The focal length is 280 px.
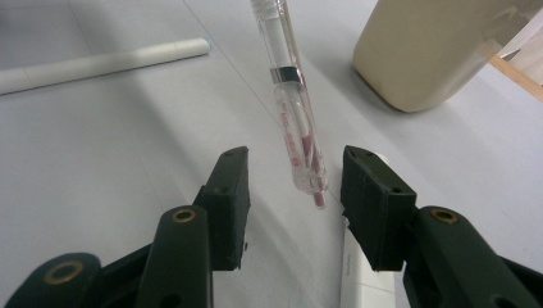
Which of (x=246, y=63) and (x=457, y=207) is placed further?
(x=246, y=63)

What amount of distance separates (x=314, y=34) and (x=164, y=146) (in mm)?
194

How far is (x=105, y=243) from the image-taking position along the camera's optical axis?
12.9 cm

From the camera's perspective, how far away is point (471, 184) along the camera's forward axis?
0.673ft

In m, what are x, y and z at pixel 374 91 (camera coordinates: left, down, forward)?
(-0.091, -0.054, 0.245)

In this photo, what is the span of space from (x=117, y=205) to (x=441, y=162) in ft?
0.722

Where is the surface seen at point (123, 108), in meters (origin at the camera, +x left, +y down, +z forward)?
(0.093, -0.029, 0.176)

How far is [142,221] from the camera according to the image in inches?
5.46

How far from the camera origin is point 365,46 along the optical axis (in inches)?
9.03

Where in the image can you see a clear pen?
[286, 96]

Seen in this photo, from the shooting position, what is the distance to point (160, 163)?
15.9 centimetres

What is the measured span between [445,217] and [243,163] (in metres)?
0.059

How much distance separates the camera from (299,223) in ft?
0.513

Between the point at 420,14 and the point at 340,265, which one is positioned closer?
the point at 340,265

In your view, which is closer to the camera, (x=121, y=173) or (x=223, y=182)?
(x=223, y=182)

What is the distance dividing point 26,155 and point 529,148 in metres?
0.374

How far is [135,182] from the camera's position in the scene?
14.9 cm

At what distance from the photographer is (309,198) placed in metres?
0.168
